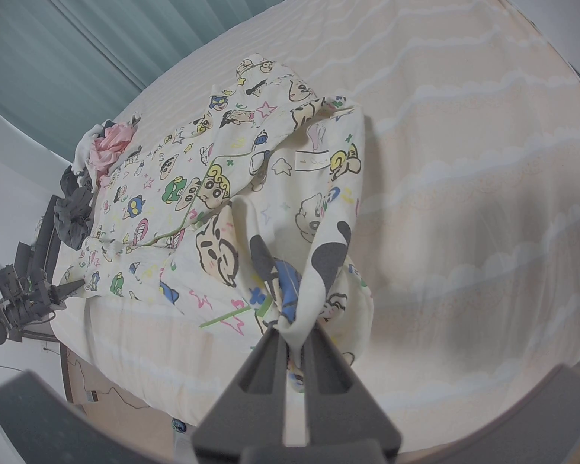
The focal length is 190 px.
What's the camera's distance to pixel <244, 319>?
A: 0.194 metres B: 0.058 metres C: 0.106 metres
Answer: C
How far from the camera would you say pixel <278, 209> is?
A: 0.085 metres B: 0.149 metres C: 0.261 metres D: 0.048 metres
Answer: B
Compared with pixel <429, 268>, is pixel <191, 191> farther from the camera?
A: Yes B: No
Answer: A
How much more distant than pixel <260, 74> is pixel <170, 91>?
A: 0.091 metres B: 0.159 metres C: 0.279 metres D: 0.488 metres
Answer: C
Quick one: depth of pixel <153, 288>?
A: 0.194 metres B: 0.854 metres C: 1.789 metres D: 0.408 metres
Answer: A
